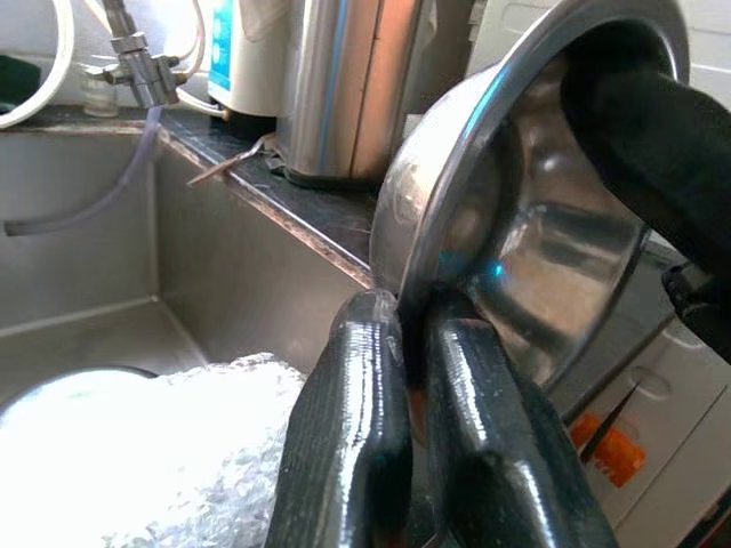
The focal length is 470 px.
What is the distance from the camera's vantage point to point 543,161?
0.166 metres

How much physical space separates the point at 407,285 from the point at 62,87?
53.5 cm

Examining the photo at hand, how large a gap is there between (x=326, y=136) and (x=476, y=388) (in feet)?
1.267

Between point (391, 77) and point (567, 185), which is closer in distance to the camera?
point (567, 185)

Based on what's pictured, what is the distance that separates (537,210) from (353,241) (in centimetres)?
18.9

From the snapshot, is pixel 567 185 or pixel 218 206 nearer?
pixel 567 185

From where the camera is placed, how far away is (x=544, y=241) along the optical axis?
0.179m

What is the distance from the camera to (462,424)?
6.1cm

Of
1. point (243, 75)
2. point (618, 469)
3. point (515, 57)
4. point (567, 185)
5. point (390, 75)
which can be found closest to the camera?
point (515, 57)

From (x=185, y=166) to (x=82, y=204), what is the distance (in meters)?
0.134

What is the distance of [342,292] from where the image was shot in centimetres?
33.3

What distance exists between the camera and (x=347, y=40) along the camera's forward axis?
1.271 feet

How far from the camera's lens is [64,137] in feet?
1.499

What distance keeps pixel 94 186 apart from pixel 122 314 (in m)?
0.163

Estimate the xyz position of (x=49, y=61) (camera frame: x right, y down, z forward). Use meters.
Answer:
(-0.325, -0.215, 0.461)

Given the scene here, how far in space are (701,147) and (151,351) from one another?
546 millimetres

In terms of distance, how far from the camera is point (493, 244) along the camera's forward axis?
0.182 m

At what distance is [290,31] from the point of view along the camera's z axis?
16.20 inches

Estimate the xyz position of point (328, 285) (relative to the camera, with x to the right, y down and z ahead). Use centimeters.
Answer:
(-3.1, 0.9, 34.3)

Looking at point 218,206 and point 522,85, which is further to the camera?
point 218,206

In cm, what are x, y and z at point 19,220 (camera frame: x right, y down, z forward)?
(-35.9, -5.4, 46.6)

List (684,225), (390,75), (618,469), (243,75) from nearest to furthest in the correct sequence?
1. (684,225)
2. (390,75)
3. (243,75)
4. (618,469)

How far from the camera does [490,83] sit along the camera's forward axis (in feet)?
0.259
